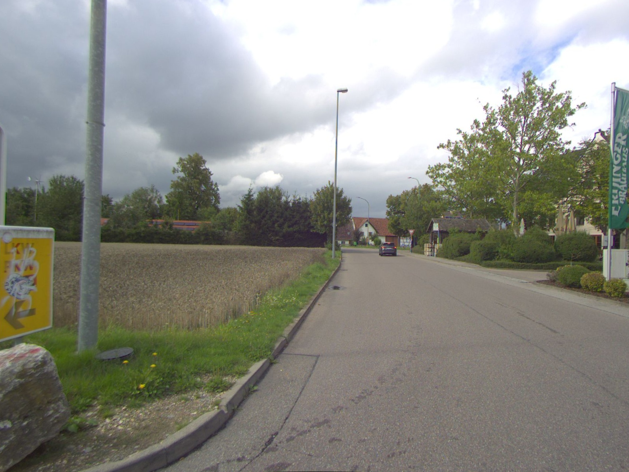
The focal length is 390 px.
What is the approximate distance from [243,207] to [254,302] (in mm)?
48381

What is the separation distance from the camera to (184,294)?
7.49m

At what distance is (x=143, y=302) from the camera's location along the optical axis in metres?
7.17

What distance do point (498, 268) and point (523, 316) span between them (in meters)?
15.6

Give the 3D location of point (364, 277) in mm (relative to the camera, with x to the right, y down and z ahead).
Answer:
(2045, 1649, 15919)

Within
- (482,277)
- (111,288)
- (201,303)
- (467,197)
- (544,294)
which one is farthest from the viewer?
(467,197)

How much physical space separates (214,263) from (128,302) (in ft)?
21.3

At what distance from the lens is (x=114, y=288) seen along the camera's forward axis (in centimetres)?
833

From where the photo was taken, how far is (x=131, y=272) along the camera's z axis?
10423mm

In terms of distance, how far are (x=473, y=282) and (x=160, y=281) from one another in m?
11.0

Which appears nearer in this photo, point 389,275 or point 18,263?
point 18,263

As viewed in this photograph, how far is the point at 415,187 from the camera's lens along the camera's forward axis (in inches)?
2647

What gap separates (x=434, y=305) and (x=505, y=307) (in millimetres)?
1604

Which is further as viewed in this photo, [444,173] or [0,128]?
[444,173]

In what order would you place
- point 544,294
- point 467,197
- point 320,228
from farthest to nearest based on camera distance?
point 320,228 → point 467,197 → point 544,294

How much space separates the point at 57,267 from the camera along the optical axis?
1001 cm

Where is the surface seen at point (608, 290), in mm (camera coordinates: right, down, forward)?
(8470, 1516, 11042)

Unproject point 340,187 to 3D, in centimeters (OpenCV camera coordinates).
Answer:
(381, -680, 5668)

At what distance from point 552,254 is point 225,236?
43.9 metres

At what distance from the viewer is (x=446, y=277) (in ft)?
53.9

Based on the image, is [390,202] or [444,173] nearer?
[444,173]

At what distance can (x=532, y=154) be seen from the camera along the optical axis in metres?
30.0

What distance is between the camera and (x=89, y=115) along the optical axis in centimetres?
447
